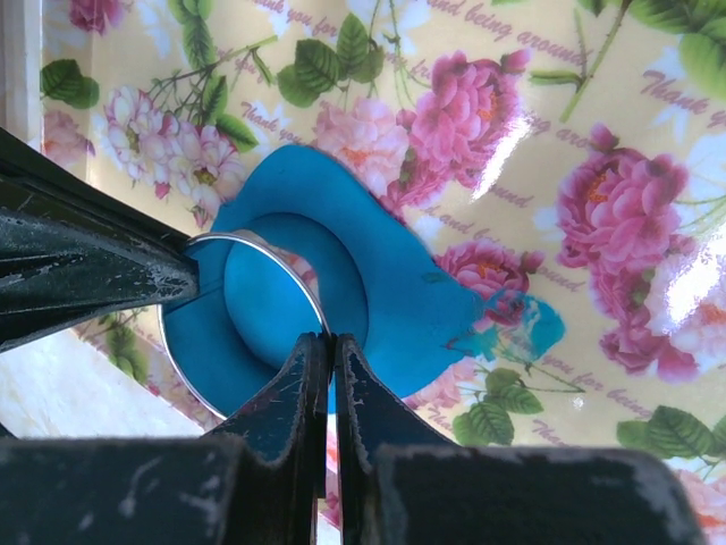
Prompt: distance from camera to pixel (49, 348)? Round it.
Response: It's roughly 0.28 m from the lens.

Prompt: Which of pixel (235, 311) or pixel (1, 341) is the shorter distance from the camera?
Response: Should be pixel (1, 341).

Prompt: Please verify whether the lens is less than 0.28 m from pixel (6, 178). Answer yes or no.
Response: yes

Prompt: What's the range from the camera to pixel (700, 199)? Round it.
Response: The camera is 0.12 m from pixel (700, 199).

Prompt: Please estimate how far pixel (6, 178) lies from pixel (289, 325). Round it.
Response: Somewhere around 0.09 m.

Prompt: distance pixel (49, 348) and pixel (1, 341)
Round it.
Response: Best guess: 0.16 m.

